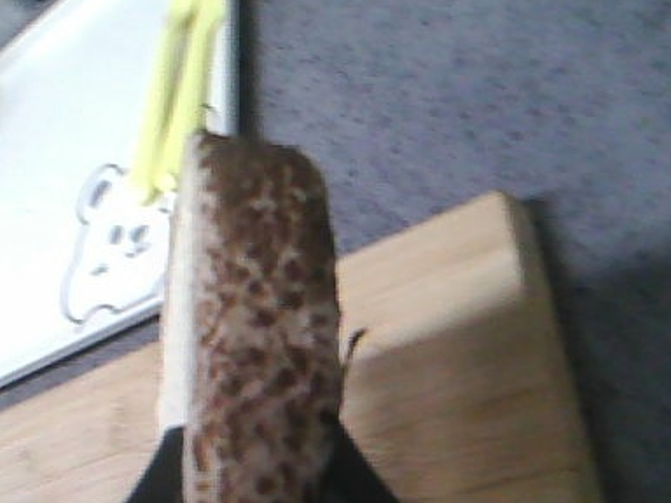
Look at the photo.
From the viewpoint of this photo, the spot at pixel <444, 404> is 0.240 metres away.
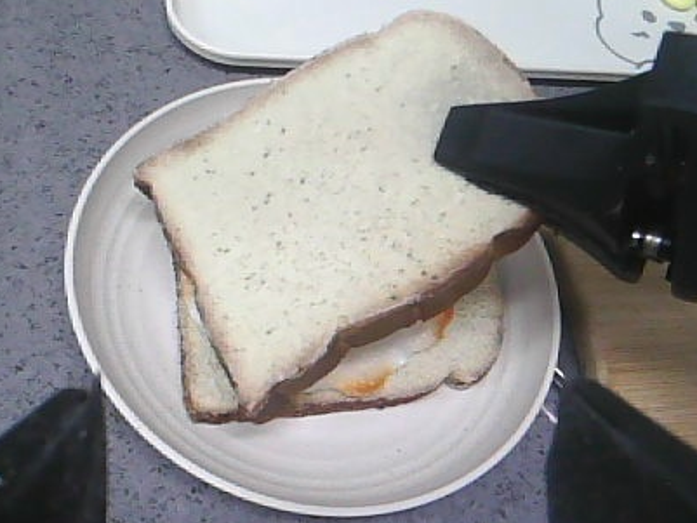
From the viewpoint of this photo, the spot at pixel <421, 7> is 0.471 metres away.
